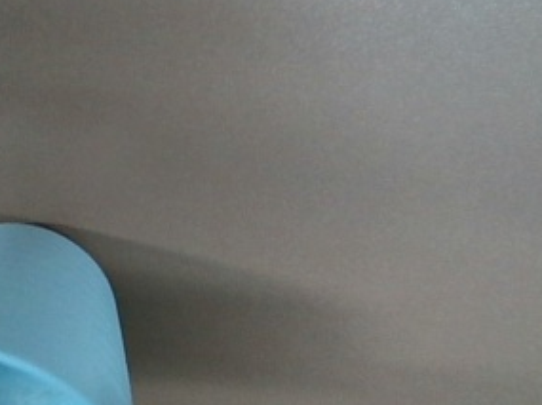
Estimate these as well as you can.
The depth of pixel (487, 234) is 8.4 in.
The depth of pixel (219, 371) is 8.8 in.
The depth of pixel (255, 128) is 7.9 in.
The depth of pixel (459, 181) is 8.2 in.
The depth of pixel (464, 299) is 8.7 in.
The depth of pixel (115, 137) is 7.8 in.
